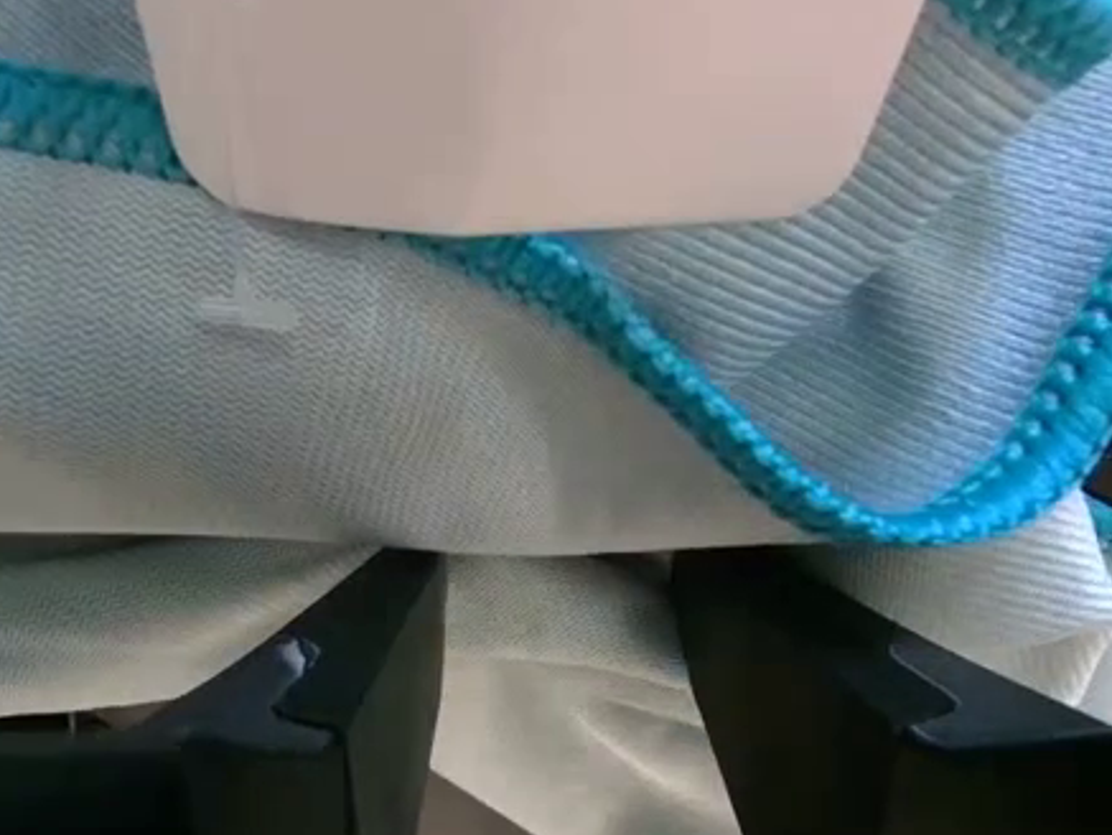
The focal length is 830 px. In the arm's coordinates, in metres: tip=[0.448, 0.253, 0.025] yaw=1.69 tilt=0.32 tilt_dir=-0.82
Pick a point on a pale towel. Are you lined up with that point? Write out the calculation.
Pale towel: at (558, 612)
Going straight down, the gripper lands at: (581, 567)
Gap right in the picture ≈ -0.001 m
Gap up in the picture ≈ -0.003 m
Picture right, in the arm's axes = (cos(yaw), sin(yaw)) = (cos(1.69), sin(1.69)) = (-0.119, 0.993)
Picture up, in the arm's axes = (-sin(yaw), cos(yaw)) = (-0.993, -0.119)
Move = gap right × picture right + gap up × picture up = -0.001 × (-0.119, 0.993) + (-0.003) × (-0.993, -0.119) = (0.003, -0.001) m
New position = tip + move = (0.448, 0.253) + (0.003, -0.001) = (0.451, 0.252) m
Length of the move = √(0.003² + (-0.001)²) = 0.003 m
Lined up (within 0.02 m)? 0.003 < 0.02, so yes
